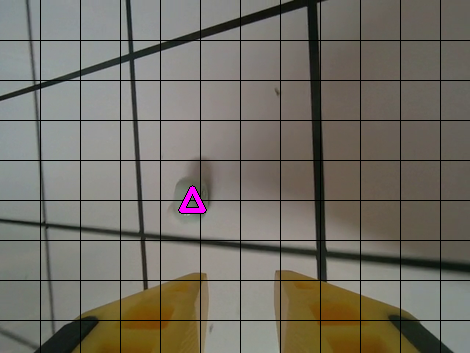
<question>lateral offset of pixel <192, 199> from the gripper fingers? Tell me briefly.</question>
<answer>Best guess: 22 mm left.</answer>
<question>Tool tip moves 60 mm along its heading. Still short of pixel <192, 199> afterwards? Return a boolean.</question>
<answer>false</answer>
